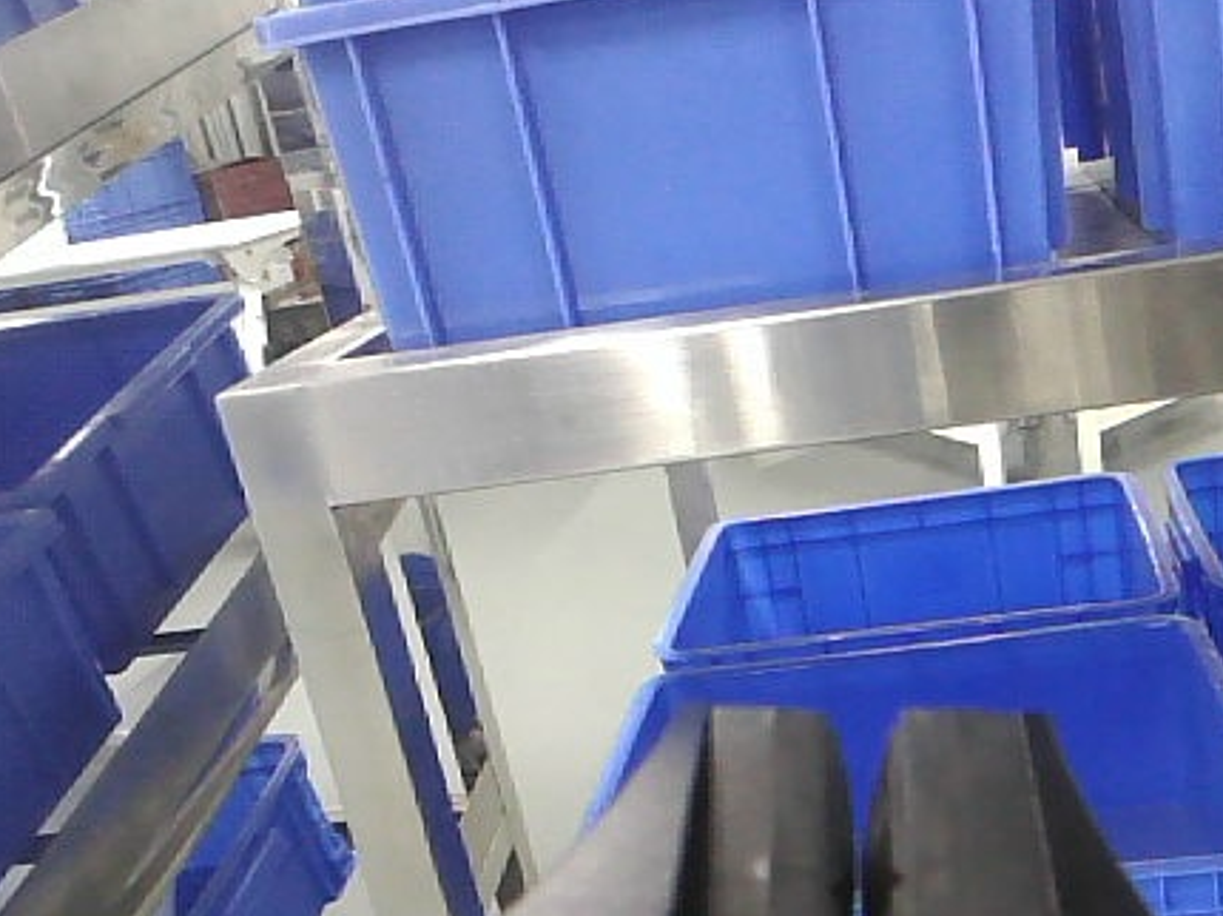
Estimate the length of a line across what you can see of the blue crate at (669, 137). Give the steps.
Physical size ≈ 31.9 cm
Edge pixels: (352, 190), (1053, 73)
Apparent size = √((1053 - 352)² + (190 - 73)²) = 711 px
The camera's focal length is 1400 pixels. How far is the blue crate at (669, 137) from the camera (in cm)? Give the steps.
Distance = focal length × physical size / apparent size = 1400 × 31.9 / 711 = 62.8 cm
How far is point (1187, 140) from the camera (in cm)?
62.7
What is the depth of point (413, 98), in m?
0.626
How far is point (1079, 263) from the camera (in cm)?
60.5
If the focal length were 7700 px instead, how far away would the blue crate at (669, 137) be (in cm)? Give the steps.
Distance = focal length × physical size / apparent size = 7700 × 31.9 / 711 = 345.5 cm
